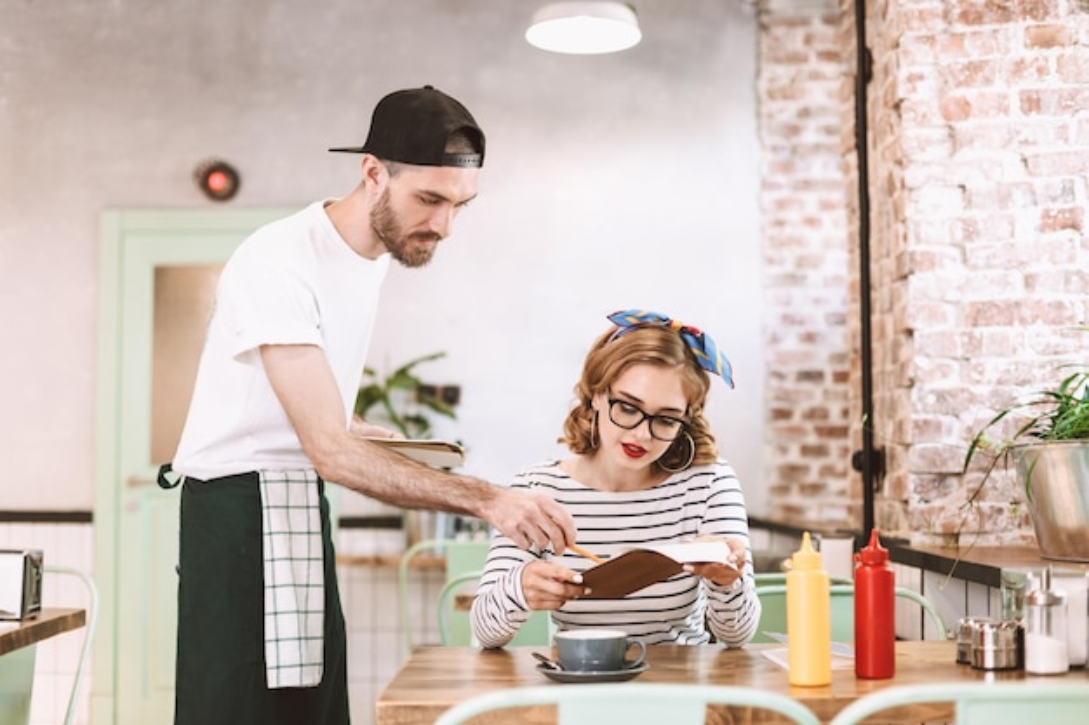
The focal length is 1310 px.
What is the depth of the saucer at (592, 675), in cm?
174.5
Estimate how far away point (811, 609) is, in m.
1.749
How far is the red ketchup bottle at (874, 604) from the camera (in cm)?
181.0
